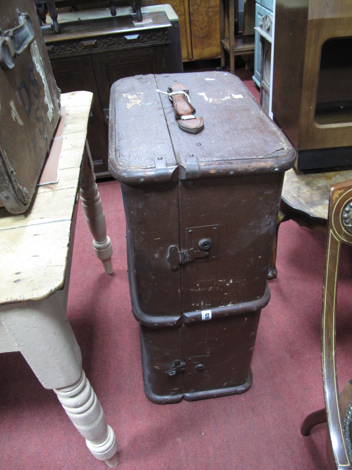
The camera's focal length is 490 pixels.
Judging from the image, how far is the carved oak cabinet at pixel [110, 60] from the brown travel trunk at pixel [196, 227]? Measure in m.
approximately 1.590 metres
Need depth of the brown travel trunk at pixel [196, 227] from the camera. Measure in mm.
approximately 1380 millimetres
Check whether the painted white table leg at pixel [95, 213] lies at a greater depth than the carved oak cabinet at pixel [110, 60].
no
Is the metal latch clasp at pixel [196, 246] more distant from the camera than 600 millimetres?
yes
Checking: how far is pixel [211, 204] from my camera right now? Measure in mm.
approximately 1350 millimetres
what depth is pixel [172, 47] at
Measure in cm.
approximately 265.8 centimetres
